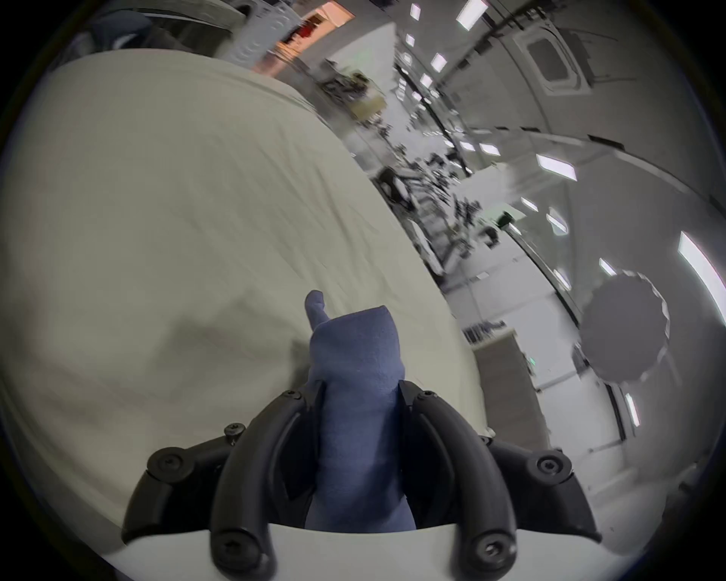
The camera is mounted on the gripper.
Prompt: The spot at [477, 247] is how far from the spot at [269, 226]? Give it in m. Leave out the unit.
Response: 2.72

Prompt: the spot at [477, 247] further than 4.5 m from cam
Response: No.

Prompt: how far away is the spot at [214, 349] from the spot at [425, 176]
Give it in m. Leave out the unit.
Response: 4.05

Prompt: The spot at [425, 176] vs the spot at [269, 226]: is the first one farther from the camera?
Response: Yes.

